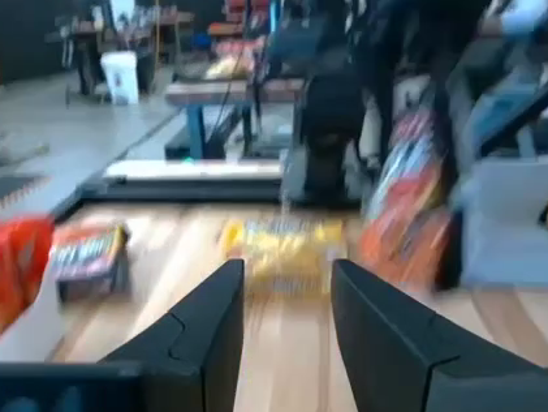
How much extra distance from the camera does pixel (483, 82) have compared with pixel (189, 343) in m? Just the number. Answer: 0.182
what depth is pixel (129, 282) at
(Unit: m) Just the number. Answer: 0.447
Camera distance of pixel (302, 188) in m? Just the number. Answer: 0.601
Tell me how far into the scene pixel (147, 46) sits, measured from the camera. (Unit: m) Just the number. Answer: 5.487
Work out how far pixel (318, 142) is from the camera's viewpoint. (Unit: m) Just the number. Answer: 0.567
